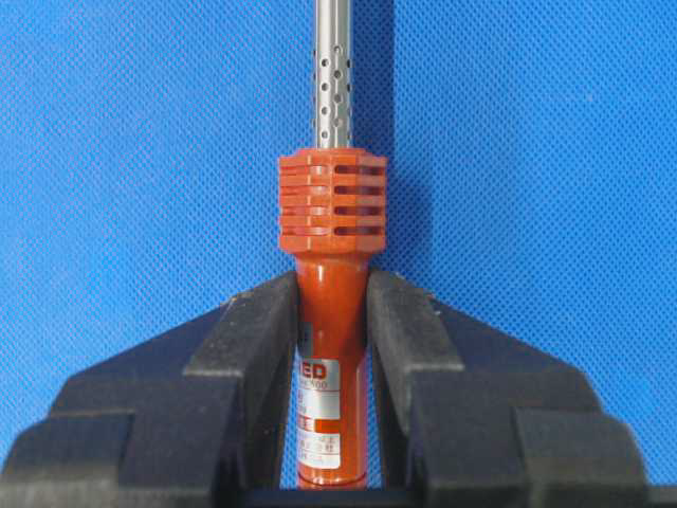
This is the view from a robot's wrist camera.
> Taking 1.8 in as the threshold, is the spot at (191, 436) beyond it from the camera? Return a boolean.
true
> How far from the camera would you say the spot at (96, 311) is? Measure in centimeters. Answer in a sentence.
Relative to the camera, the spot at (96, 311) sits at a depth of 16.5 cm.
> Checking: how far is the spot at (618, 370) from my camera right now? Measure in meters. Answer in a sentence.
From where the picture was taken, the spot at (618, 370) is about 0.160 m away.
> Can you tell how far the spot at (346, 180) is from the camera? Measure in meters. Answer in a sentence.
The camera is separated from the spot at (346, 180) by 0.150 m.
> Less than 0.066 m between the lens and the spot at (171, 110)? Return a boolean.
false
